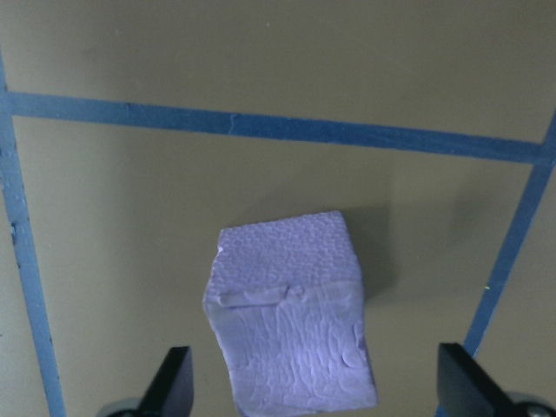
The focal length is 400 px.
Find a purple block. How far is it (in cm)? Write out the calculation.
Position in the image: (282, 303)
Edge pixels: (212, 326), (362, 307)
Size in the image = √((362 - 212)² + (326 - 307)²) = 151 px
True size ≈ 5.5 cm
Depth = focal length · true size / size in the image = 400 · 5.5 / 151 = 14.6 cm
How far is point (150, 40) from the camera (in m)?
0.159
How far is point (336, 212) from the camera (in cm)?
19.1
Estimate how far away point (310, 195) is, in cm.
18.9
